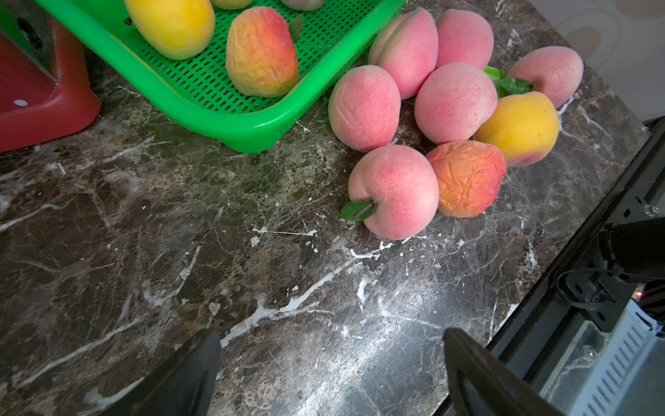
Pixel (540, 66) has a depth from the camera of 0.288 meters.
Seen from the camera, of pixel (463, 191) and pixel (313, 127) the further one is pixel (313, 127).
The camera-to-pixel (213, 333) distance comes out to 0.091 meters.
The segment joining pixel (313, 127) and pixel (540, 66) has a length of 0.289 meters.
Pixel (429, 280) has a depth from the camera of 0.249 meters.
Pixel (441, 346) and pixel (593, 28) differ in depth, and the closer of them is pixel (441, 346).
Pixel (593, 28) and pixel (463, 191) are 0.507 meters apart.
